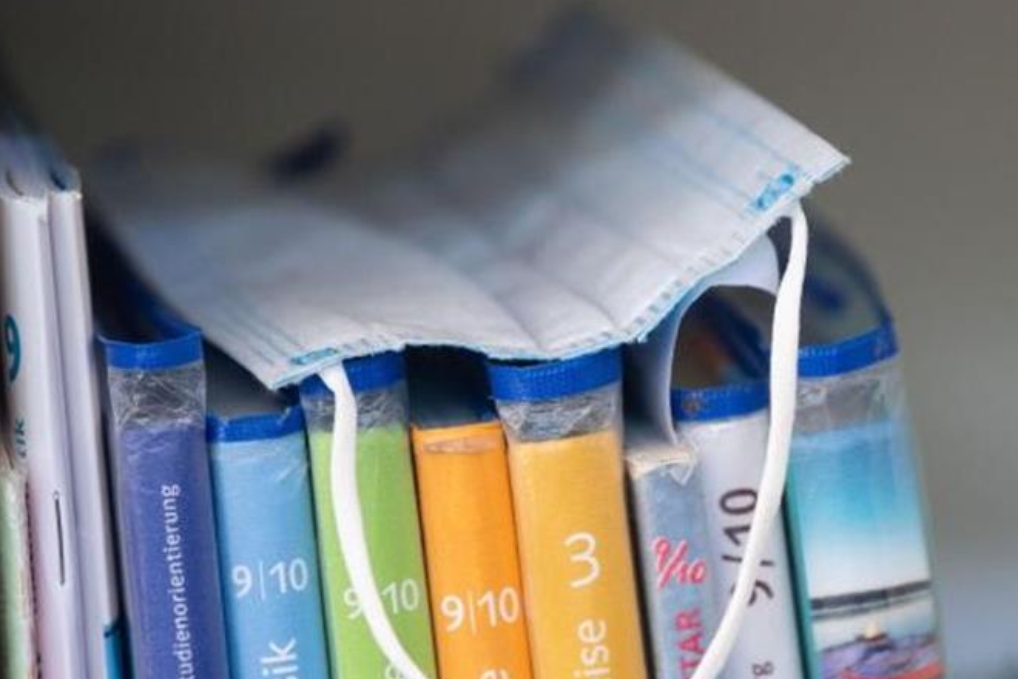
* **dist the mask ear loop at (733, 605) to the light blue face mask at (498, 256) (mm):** 95
